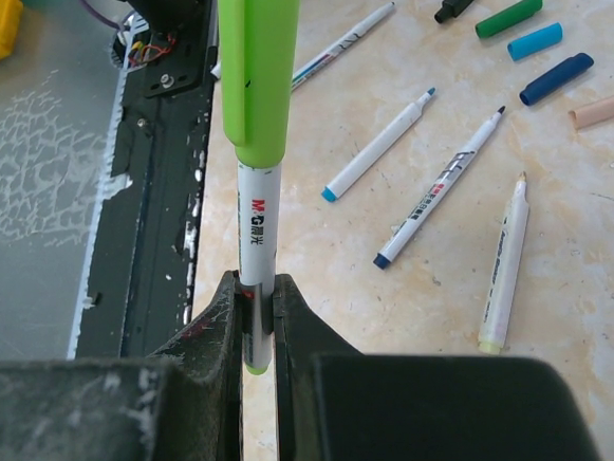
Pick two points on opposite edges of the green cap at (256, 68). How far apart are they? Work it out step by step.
Physical size ≈ 1.2 cm
Endpoints: (222, 68), (292, 68)
Size in the image = 292 − 222 = 70 px
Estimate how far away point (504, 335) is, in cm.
23.1
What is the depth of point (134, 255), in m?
0.38
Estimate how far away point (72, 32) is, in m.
0.55
